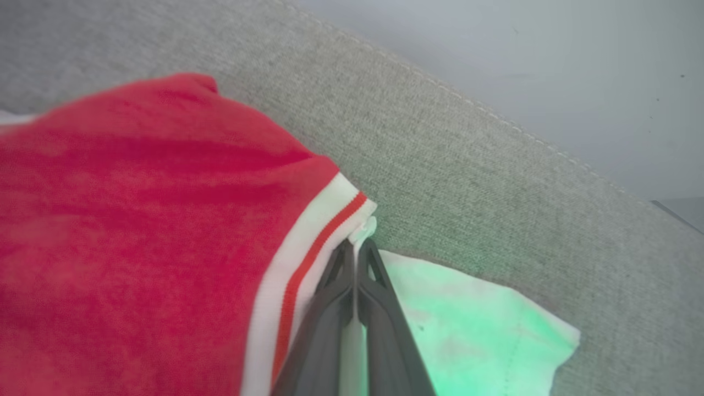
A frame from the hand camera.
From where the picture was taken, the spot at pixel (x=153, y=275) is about 9.4 centimetres away.
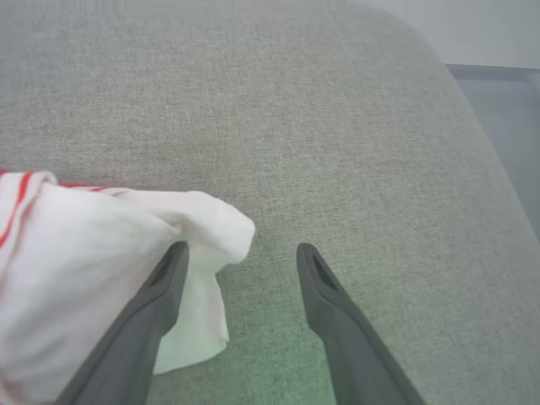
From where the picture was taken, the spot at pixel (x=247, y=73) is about 19.7 centimetres away.
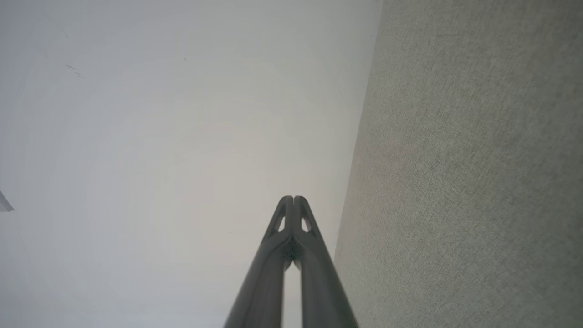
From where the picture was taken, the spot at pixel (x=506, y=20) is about 12.7 centimetres away.
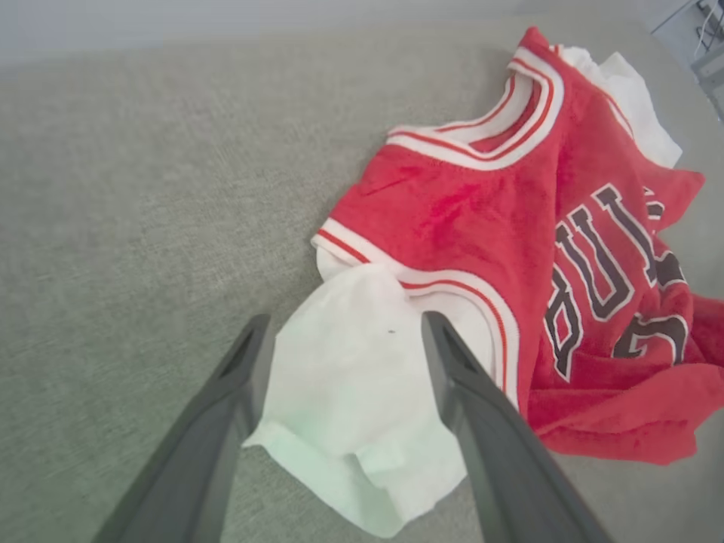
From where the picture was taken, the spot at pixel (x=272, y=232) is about 19.4 centimetres away.
